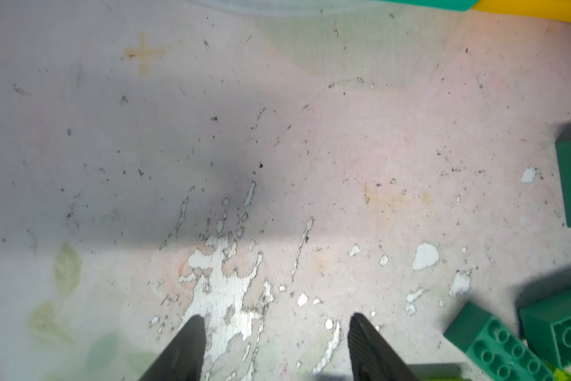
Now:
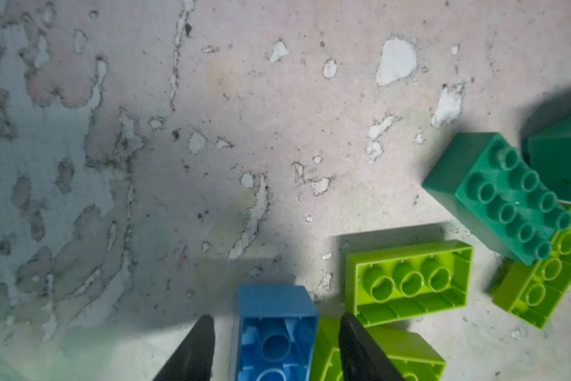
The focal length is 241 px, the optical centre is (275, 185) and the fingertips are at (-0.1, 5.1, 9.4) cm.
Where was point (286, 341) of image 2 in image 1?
out of view
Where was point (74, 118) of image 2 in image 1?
[241, 283]
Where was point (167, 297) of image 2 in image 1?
out of view
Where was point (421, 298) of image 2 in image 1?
out of view
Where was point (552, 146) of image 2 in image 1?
[535, 322]
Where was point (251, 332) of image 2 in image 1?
out of view
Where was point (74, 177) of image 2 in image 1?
[233, 315]
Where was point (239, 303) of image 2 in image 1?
out of view
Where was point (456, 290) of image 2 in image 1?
out of view
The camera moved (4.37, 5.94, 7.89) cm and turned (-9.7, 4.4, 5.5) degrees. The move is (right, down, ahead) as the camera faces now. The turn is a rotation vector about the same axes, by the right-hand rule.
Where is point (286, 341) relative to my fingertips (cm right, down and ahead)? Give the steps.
Match in image 1: out of view, so can't triangulate
Estimated depth ≈ 9.7 cm
Right of the camera ≈ 0.4 cm
Down from the camera ≈ 5.8 cm
Offset = (right, down, depth) − fingertips = (0.4, 5.8, 9.7) − (-0.1, 5.1, 9.4) = (0.5, 0.7, 0.3) cm
Between the fingers? yes
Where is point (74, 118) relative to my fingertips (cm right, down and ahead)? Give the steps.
Match in image 1: (241, 283)
Lens distortion: small
Corrected for the turn = (241, 283) rotated by (9.7, -4.4, -5.5) degrees = (232, 243)
Shift in x = 232 − 74 = 158 px
Pixels from centre = 232 − 275 = -43 px
Depth = (focal length × move right − pixels from centre × move ahead) / shift = (241 × 4.37 − (-43) × 7.89) / 158 = (1053.17 − (-339.27)) / 158 = 1392.44 / 158 = 8.8 cm
Right of the camera ≈ -7.3 cm
Down from the camera ≈ -2.3 cm
Offset = (right, down, depth) − fingertips = (-7.3, -2.3, 8.8) − (-0.1, 5.1, 9.4) = (-7.2, -7.4, -0.6) cm
Between the fingers? no
